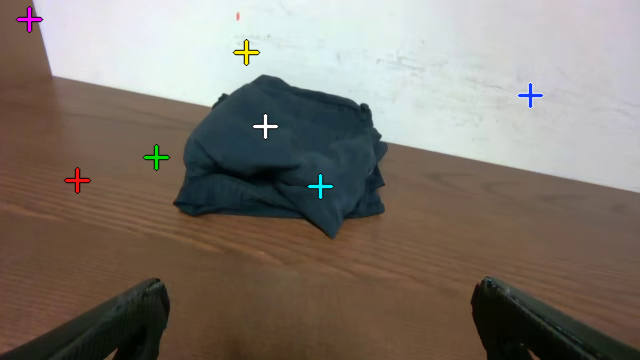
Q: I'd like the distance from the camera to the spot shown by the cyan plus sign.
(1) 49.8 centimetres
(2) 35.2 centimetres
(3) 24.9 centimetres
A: 2
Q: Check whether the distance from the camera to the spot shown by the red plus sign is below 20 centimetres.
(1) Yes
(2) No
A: 2
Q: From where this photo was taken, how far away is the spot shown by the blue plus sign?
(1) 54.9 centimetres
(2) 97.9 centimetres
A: 1
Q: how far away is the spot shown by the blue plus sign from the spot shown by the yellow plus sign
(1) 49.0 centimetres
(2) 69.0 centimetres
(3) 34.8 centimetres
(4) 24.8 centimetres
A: 1
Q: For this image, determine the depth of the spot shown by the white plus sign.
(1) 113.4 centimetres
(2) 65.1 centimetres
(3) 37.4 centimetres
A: 3
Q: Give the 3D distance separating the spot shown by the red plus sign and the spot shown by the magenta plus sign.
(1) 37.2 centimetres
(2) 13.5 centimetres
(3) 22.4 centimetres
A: 1
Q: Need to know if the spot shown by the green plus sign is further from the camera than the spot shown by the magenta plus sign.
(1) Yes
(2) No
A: 2
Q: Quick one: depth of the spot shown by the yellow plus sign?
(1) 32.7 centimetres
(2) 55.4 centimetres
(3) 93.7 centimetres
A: 2
